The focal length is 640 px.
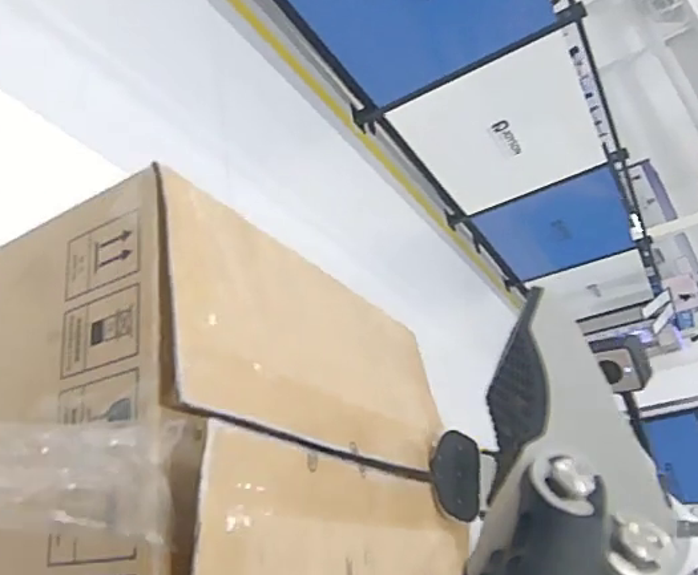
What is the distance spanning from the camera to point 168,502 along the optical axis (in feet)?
0.748

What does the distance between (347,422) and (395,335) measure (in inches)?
5.49

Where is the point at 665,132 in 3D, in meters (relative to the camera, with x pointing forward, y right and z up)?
(7.101, 3.164, 1.587)

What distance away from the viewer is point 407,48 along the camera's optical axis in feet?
10.496

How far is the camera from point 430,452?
0.485 metres

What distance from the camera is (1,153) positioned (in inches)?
15.74

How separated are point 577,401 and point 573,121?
13.892ft

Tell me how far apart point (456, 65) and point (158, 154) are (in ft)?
6.850

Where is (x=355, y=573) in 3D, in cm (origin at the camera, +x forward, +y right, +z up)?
(33.5, 0.3, -14.6)

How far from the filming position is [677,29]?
689.6 centimetres

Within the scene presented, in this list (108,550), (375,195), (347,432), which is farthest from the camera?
(375,195)

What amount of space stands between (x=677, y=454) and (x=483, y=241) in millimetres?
3883

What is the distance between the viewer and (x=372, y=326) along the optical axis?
46.4 centimetres

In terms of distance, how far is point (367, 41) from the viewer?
3.107 metres

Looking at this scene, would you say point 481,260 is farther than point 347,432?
Yes

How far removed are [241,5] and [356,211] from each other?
1108 millimetres

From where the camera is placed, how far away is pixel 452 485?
0.451m

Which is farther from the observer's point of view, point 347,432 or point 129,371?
point 347,432

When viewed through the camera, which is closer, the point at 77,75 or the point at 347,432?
the point at 347,432

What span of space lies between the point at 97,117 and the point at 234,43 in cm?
105.8

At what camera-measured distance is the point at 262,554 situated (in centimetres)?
26.1

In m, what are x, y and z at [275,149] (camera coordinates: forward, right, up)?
(2.513, -0.281, 0.550)

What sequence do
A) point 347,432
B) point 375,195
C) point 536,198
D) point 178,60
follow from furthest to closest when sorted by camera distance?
point 536,198 → point 375,195 → point 178,60 → point 347,432
